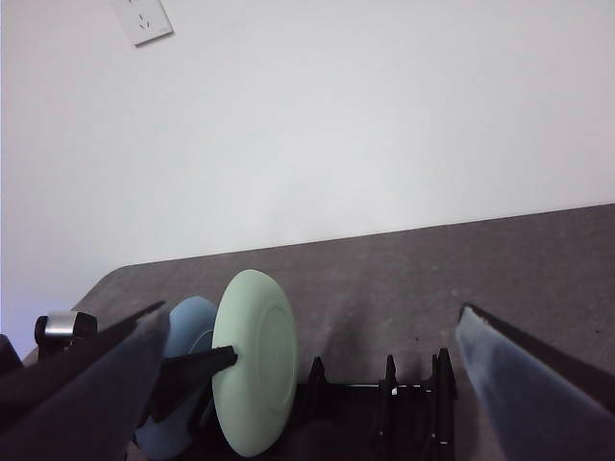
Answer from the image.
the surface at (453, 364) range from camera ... 582 millimetres.
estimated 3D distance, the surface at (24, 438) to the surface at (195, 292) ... 870 millimetres.
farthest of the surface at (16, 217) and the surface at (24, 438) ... The surface at (16, 217).
